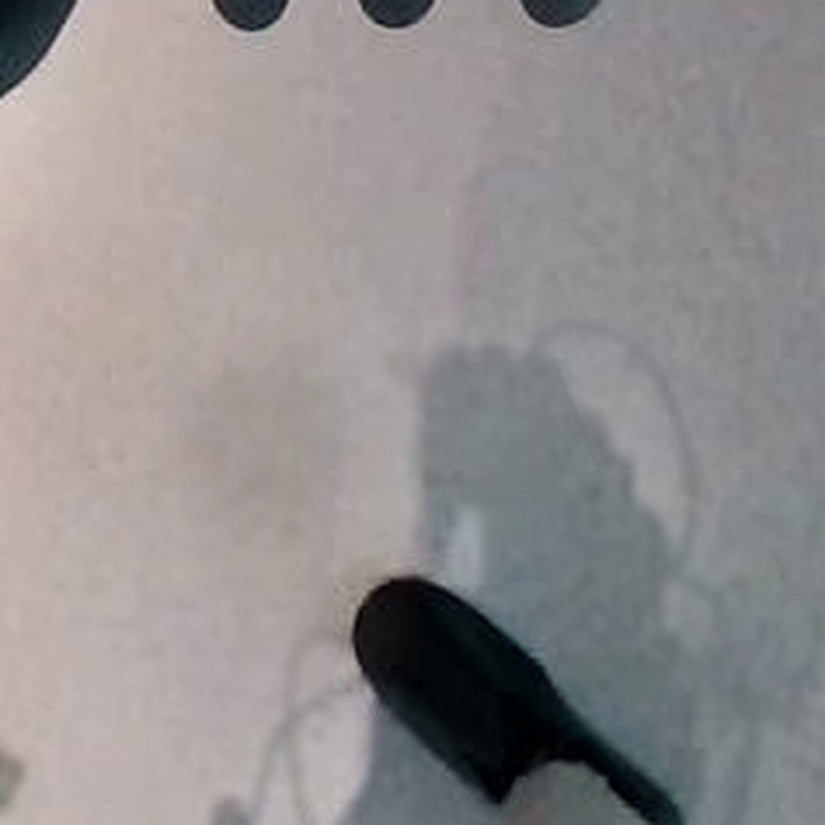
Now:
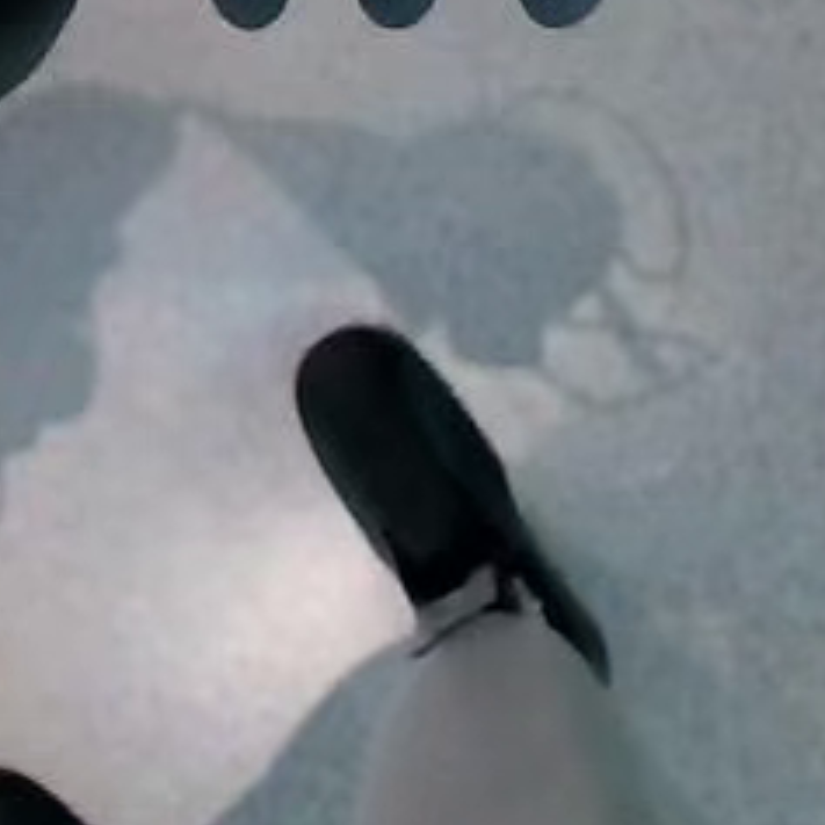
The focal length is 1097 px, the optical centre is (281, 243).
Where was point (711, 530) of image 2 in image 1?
[722, 661]
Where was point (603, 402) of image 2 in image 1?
[597, 582]
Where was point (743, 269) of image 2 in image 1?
[660, 438]
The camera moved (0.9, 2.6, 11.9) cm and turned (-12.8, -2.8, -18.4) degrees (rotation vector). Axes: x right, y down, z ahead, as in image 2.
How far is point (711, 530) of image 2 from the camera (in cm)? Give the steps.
In image 1: (722, 661)
Lens distortion: small
Without the rotation = (722, 661) rotated by (12.8, 2.8, 18.4) degrees = (642, 524)
Disparity in x = 642 - 711 = -69 px
Pixels from centre = 642 - 281 = 361 px
Depth = (focal length * move right - pixels from centre * move ahead) / disparity = (1097 * 0.9 - 361 * 11.9) / (-69) = (987.3 - 4295.9) / (-69) = -3308.6 / (-69) = 48.0 cm
